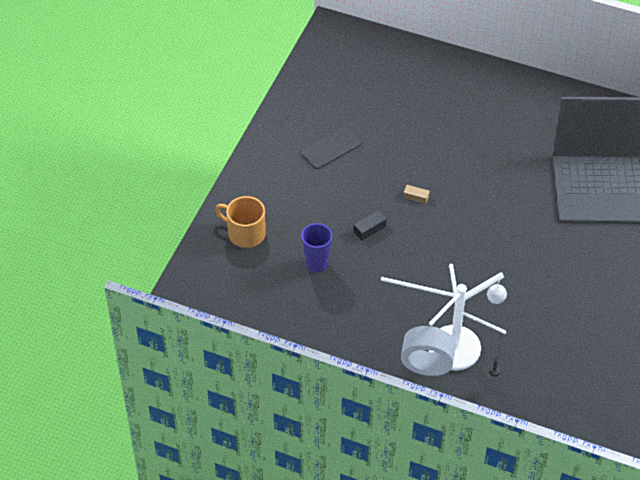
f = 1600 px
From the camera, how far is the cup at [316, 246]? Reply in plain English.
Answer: 3.60 metres.
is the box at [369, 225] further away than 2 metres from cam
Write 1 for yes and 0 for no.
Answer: 1
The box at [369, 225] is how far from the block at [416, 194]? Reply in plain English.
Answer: They're about 0.15 metres apart.
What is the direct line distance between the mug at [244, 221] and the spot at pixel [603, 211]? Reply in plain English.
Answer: Roughly 0.85 metres.
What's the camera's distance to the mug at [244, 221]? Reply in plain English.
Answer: 3.77 metres, roughly.
